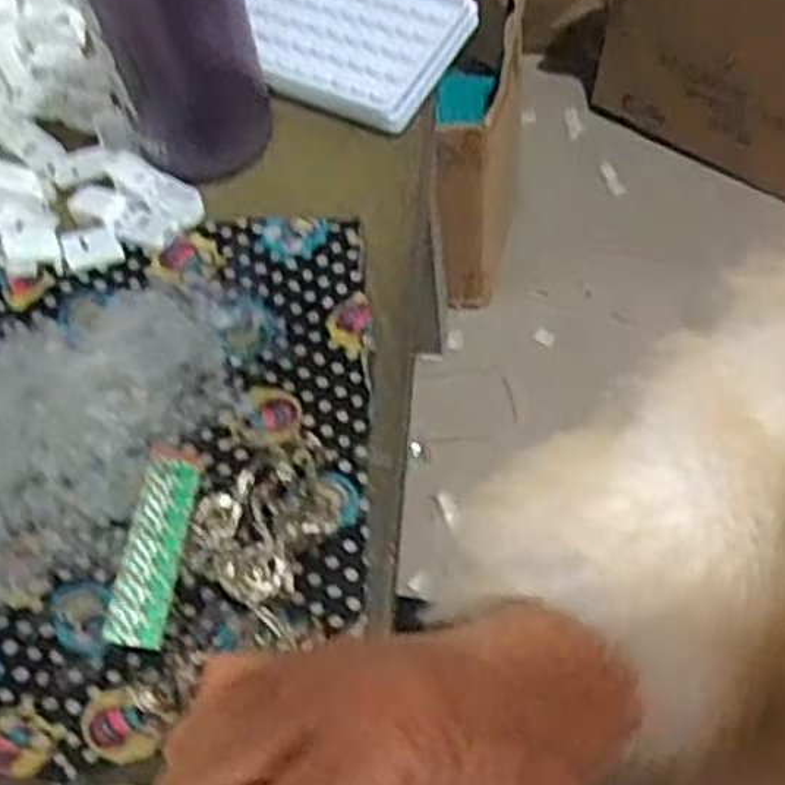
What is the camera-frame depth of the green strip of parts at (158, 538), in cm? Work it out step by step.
Edge pixels: (177, 449), (129, 650)
Actual span across the line of sight ≈ 8.6 cm
Span in pixels = √((177 − 129)² + (650 − 449)²) = 207 px
Focal length ≈ 940 px
Depth = focal length × actual span / span in pixels = 940 × 8.6 / 207 = 39.1 cm
